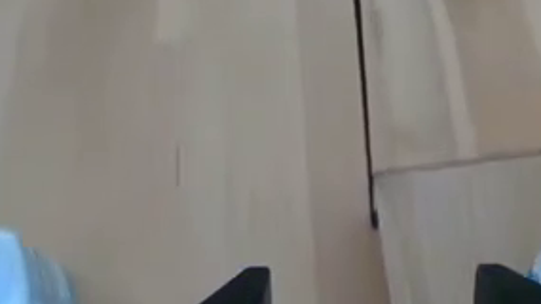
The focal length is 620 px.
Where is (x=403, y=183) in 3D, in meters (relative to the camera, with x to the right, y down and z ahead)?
(0.060, 0.014, 0.274)

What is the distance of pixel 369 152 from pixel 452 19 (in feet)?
0.35

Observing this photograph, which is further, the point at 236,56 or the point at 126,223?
the point at 236,56

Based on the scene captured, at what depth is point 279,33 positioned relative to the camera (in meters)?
0.40

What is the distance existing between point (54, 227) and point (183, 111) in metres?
0.10

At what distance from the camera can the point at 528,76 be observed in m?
0.34

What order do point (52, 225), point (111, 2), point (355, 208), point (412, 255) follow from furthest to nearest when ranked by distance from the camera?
1. point (111, 2)
2. point (52, 225)
3. point (355, 208)
4. point (412, 255)

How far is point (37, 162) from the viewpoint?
1.232 ft

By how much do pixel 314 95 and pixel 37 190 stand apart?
0.553 feet

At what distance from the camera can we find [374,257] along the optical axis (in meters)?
0.30

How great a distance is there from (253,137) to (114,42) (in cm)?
12.5

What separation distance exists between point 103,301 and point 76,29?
0.643ft

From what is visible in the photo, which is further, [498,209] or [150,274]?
[150,274]

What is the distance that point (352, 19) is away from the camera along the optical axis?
15.39 inches

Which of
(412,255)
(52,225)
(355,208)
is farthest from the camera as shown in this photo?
(52,225)

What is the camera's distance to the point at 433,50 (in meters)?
0.37

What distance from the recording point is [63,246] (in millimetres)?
341

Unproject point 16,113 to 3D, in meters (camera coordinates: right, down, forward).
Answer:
(-0.156, -0.023, 0.398)

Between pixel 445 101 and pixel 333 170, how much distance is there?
7.6 cm

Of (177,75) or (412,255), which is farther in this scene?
(177,75)

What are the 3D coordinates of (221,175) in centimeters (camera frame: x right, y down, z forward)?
(-2.7, 1.4, 34.6)

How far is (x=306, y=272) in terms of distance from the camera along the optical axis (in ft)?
1.00

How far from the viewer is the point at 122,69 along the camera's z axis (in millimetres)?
403
